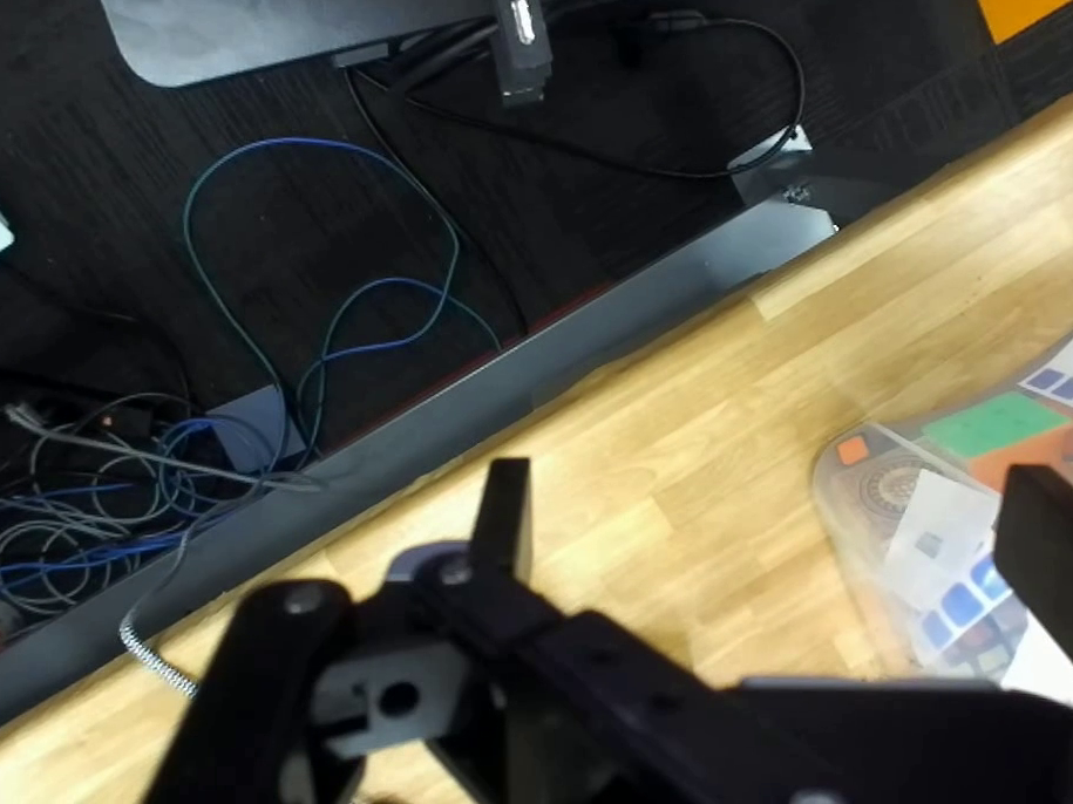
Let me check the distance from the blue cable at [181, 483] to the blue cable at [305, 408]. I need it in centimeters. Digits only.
19.3
